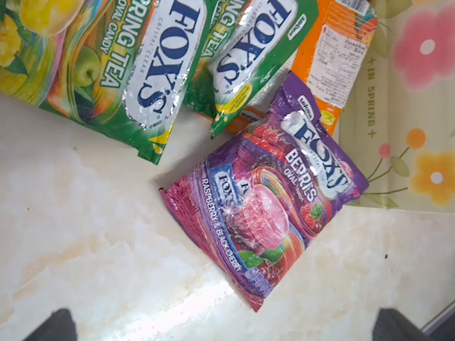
If you guide a person sharing the camera's view toward the green-yellow snack pouch at (82,36) by clock directions, with 12 straight ahead, is it closer to 3 o'clock or 9 o'clock?
A: 9 o'clock
B: 3 o'clock
A
Suppose the picture is spun 180°: on which side of the green-yellow snack pouch at (82,36) does the purple pouch at (261,197) land, right or left?
A: left
B: right
A
